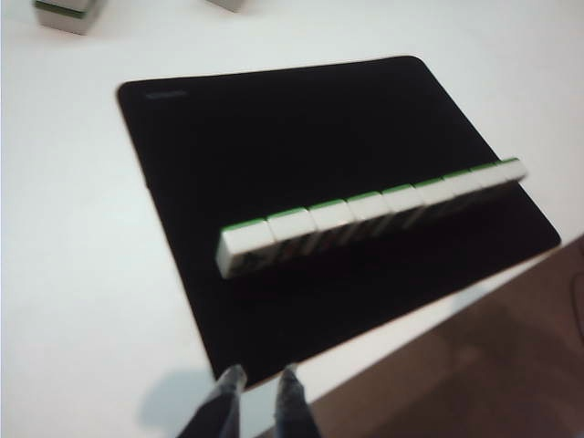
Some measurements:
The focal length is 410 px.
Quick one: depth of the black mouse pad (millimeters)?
around 361 mm
